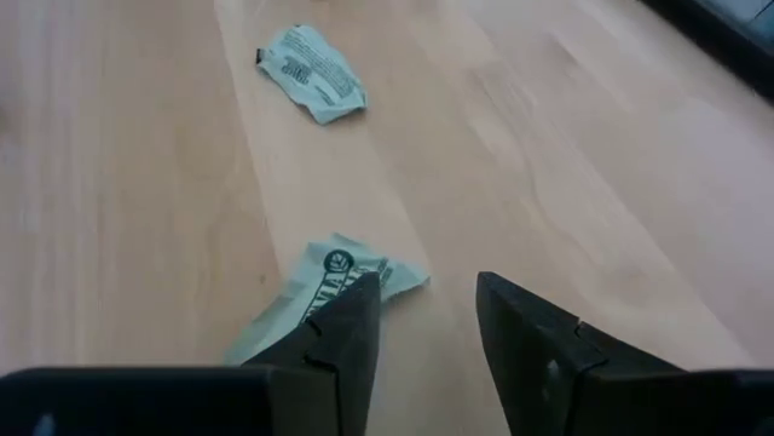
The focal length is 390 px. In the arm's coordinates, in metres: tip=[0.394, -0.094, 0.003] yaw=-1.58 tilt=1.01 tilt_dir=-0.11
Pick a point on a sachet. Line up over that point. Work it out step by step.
Sachet: pixel (316, 293)
Going straight down, the gripper lands at: (416, 307)
Gap right in the picture: about -0.030 m
Gap up in the picture: about 0.000 m
Picture right, in the arm's axes = (cos(yaw), sin(yaw)) = (cos(-1.58), sin(-1.58)) = (-0.009, -1.000)
Picture up, in the arm's axes = (-sin(yaw), cos(yaw)) = (1.000, -0.009)
Move = gap right * picture right + gap up * picture up = -0.030 * (-0.009, -1.000) + 0.000 * (1.000, -0.009) = (0.000, 0.030) m
Goal = tip + move = (0.394, -0.094) + (0.000, 0.030) = (0.394, -0.064) m
Distance to move = sqrt(0.000^2 + 0.030^2) = 0.030 m
Lined up to begin with (within 0.02 m)? 0.030 >= 0.02, so no
